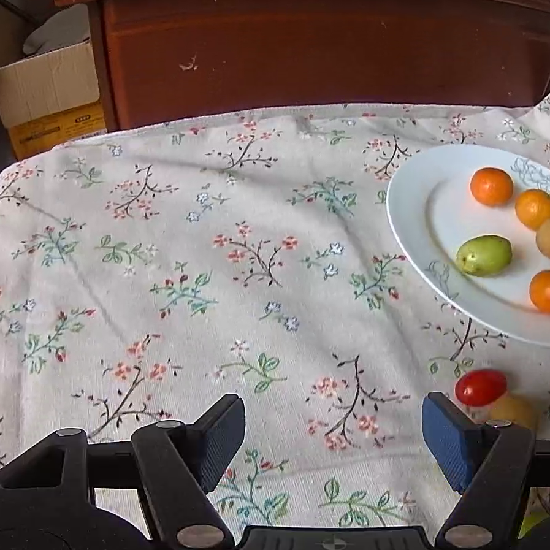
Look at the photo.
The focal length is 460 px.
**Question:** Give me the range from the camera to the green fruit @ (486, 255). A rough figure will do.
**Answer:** About 28 cm

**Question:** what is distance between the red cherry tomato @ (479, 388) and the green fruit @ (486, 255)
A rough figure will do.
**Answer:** About 9 cm

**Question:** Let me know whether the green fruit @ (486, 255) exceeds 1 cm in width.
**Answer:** Yes

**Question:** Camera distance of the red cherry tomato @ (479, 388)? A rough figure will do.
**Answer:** About 23 cm

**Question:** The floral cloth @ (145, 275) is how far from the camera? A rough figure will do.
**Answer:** About 27 cm

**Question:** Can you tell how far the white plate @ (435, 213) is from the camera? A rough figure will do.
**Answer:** About 33 cm

